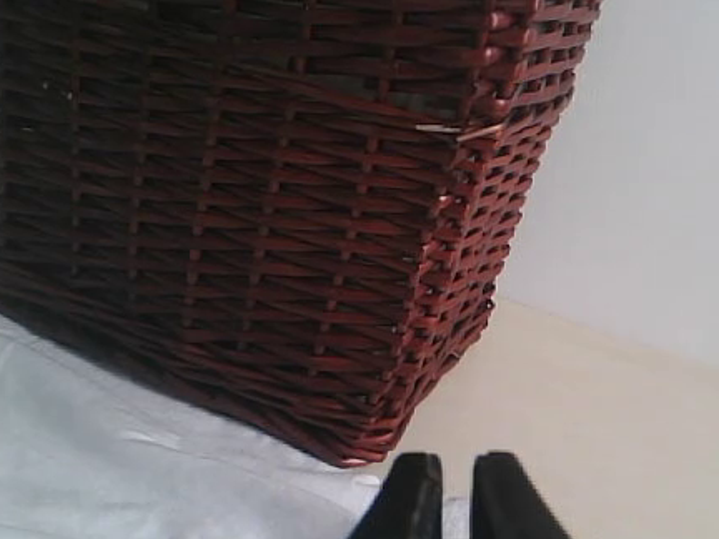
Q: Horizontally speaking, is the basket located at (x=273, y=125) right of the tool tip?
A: Nope.
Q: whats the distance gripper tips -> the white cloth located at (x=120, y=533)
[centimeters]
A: Distance is 30 cm.
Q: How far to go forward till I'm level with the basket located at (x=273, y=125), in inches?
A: 12 in or so.
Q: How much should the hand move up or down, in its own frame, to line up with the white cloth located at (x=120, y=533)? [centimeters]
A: The gripper should go 16 cm down.
